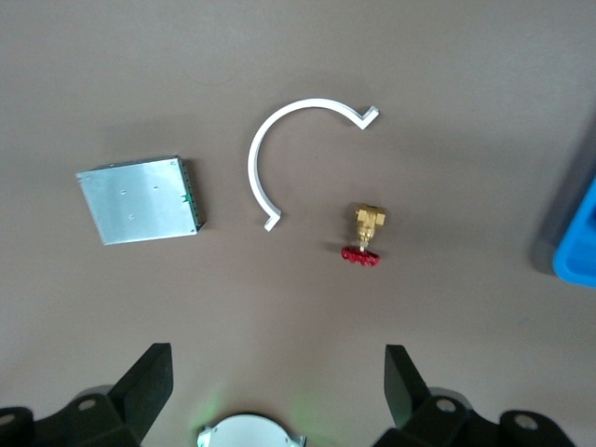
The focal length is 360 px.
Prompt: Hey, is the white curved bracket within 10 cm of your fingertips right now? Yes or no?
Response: No.

